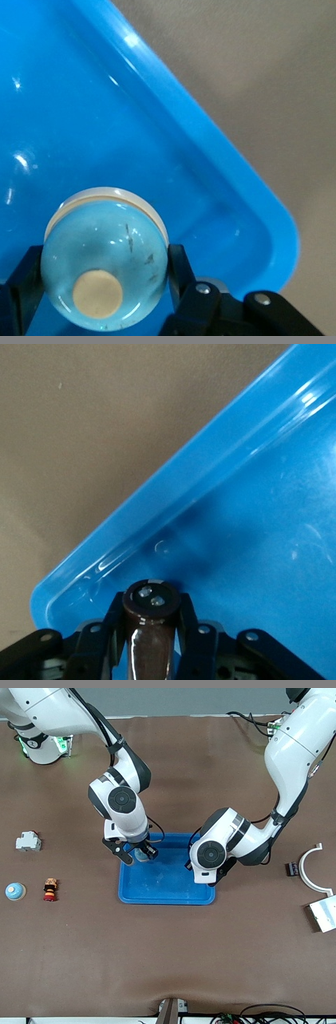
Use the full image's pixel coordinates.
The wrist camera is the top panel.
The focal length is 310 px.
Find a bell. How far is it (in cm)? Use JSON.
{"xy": [104, 261], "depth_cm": 12.1}
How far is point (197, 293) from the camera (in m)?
0.109
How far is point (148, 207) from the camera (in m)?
0.149
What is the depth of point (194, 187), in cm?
19.5
